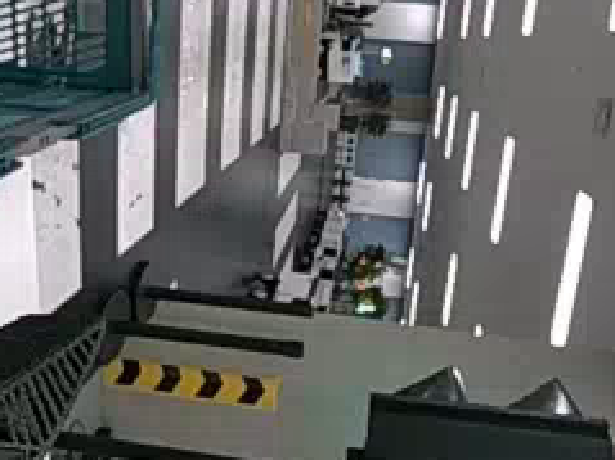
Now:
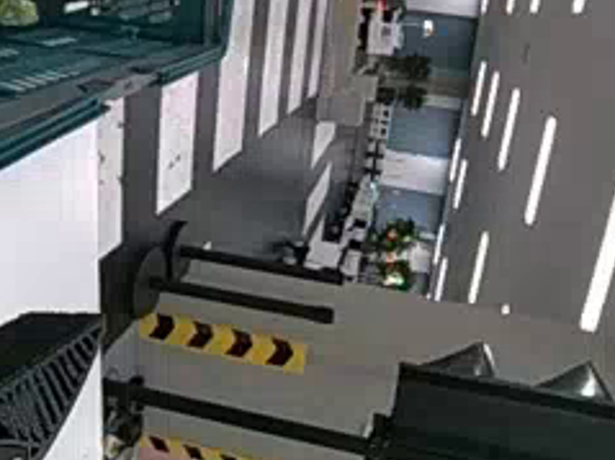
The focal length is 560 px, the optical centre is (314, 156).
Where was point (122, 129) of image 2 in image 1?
[77, 171]
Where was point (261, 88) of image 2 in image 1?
[221, 122]
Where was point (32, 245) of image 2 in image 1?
out of view
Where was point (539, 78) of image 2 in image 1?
[496, 99]
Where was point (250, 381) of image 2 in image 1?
[220, 423]
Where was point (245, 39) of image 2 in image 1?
[204, 75]
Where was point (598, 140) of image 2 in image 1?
[555, 157]
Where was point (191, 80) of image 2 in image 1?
[148, 119]
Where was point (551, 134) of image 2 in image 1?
[511, 154]
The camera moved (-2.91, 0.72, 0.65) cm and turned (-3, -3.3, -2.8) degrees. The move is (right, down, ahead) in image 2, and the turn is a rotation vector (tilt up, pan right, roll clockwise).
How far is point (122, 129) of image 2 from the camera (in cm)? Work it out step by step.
In image 1: (77, 171)
Lens distortion: small
With the camera's turn undone = (77, 171) rotated by (3, 3.3, 2.8) degrees = (114, 131)
Parallax in x = 114 - 122 = -8 px, too small to triangulate
Depth by eye ≈ 216.9 cm
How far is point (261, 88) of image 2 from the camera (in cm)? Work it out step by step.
In image 1: (221, 122)
Lens distortion: small
With the camera's turn undone = (221, 122) rotated by (3, 3.3, 2.8) degrees = (256, 89)
Parallax in x = 256 - 261 = -5 px, too small to triangulate
Depth by eye ≈ 406.9 cm
